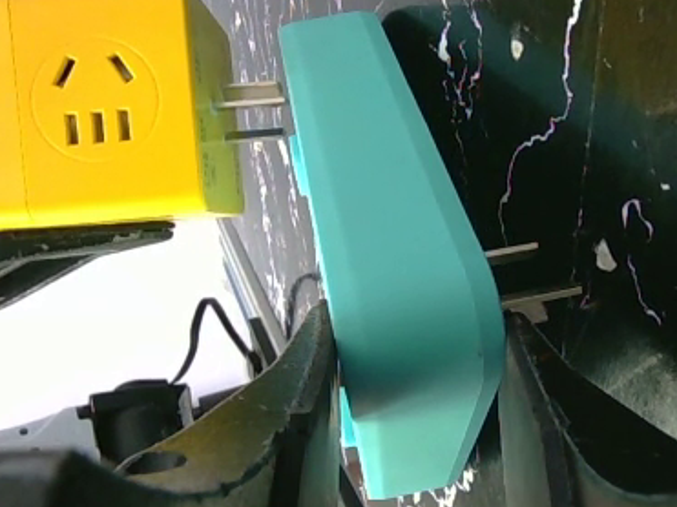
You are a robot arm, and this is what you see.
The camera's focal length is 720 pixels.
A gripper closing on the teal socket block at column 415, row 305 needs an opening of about 29 mm.
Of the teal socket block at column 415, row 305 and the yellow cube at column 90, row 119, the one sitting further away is the yellow cube.
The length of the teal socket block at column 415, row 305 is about 137 mm.
